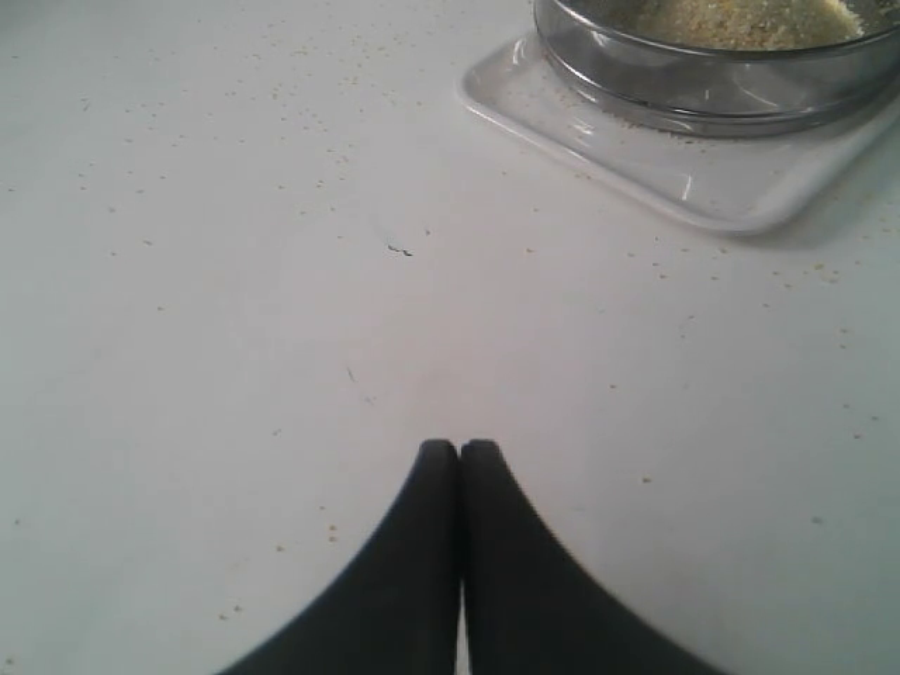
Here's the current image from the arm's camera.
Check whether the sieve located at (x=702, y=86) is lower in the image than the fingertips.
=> No.
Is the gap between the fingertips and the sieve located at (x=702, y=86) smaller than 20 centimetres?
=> No.
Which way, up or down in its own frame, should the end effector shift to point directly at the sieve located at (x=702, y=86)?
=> Up.
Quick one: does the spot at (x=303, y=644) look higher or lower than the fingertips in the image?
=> Lower.
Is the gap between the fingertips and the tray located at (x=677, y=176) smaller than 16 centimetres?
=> No.
